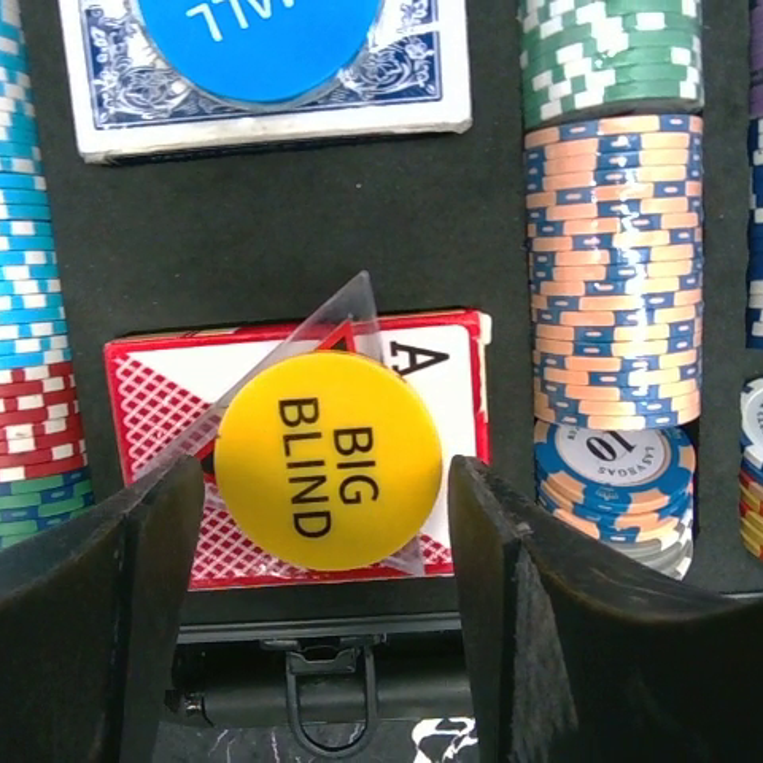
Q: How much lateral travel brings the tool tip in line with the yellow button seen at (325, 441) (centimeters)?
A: My estimate is 0.1 cm to the right.
